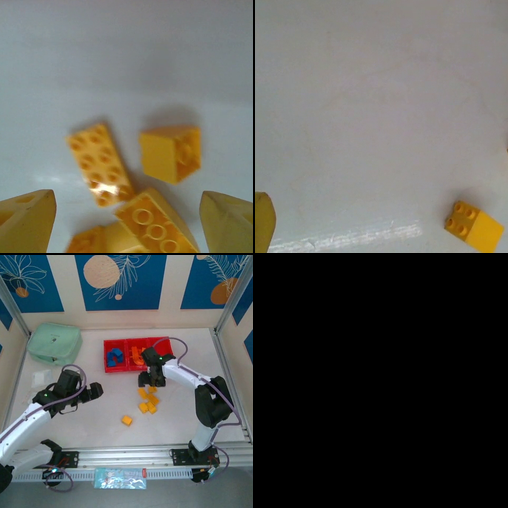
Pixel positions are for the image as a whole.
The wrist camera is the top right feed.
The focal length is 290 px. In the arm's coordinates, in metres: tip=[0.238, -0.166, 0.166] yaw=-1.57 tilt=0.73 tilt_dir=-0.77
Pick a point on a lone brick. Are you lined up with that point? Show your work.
Lone brick: pixel (473, 228)
Spot straight below the gripper: (314, 154)
Gap right in the image ≈ 0.130 m
Gap up in the image ≈ -0.071 m
Image right, in the arm's axes = (cos(yaw), sin(yaw)) = (cos(-1.57), sin(-1.57)) = (0.001, -1.000)
Image up, in the arm's axes = (-sin(yaw), cos(yaw)) = (1.000, 0.001)
Move = gap right · image right + gap up · image up = 0.130 · (0.001, -1.000) + (-0.071) · (1.000, 0.001) = (-0.071, -0.130) m
Goal = tip + move = (0.238, -0.166) + (-0.071, -0.130) = (0.167, -0.296) m
Length of the move = √((-0.071)² + (-0.130)²) = 0.148 m
Lined up (within 0.02 m)? 0.148 ≥ 0.02, so no
